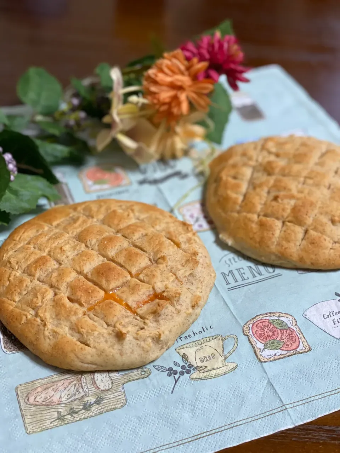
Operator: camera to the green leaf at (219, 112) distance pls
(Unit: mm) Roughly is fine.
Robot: 586 mm
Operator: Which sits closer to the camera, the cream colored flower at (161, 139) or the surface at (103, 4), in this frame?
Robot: the cream colored flower at (161, 139)
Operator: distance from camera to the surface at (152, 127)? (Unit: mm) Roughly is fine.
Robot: 551 mm
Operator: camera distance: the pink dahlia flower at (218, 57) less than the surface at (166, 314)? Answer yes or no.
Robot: no
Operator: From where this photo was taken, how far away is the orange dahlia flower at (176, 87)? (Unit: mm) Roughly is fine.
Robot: 520 mm
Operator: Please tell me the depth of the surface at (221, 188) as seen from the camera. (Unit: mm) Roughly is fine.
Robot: 521 mm
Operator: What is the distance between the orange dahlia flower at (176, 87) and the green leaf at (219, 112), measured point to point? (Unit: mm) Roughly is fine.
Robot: 77 mm
